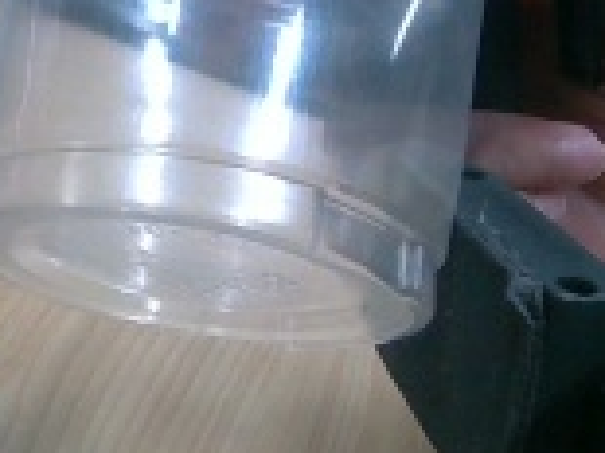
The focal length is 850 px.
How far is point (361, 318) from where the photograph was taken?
3.54 inches

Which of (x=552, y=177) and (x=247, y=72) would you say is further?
(x=552, y=177)

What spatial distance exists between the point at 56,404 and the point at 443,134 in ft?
0.765

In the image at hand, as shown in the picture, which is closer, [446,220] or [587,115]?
[446,220]

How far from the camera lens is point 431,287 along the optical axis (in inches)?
3.63

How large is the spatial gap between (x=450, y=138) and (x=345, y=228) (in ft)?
0.057

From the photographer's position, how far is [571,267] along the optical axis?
87mm

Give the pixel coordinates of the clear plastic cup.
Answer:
(240, 48)

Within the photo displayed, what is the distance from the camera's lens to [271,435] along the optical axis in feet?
1.042

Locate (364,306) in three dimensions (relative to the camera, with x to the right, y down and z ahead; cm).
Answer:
(0.6, 0.8, 8.9)

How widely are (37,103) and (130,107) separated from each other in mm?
10

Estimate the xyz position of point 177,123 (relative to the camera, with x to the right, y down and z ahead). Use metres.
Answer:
(-0.011, -0.009, 0.076)

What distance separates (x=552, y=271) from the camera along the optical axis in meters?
0.086

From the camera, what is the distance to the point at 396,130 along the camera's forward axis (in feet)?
0.277

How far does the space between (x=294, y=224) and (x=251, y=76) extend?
0.014 meters

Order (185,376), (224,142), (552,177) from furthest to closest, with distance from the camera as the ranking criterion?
1. (185,376)
2. (552,177)
3. (224,142)

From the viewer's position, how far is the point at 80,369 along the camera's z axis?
0.309 metres

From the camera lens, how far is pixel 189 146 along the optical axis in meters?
0.076
